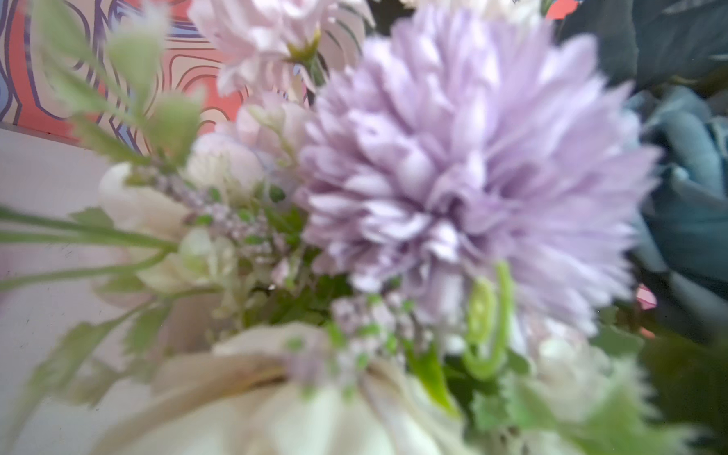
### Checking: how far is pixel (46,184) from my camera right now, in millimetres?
334 mm

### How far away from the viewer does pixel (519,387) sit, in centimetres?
6.7 cm

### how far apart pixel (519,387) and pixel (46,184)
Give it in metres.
0.502 m

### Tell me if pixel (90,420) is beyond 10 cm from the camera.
Yes

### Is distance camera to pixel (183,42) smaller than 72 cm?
Yes

